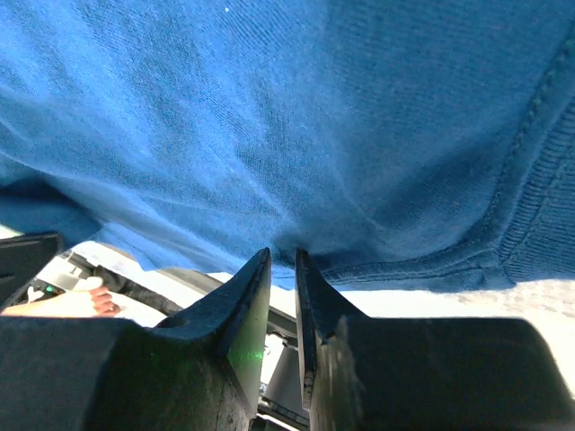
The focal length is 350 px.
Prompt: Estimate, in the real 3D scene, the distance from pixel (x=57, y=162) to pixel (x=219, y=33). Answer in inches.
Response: Approx. 5.2 inches.

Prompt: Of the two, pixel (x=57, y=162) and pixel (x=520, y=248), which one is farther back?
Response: Pixel (x=57, y=162).

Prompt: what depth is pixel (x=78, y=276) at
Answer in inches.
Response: Approx. 38.0 inches.

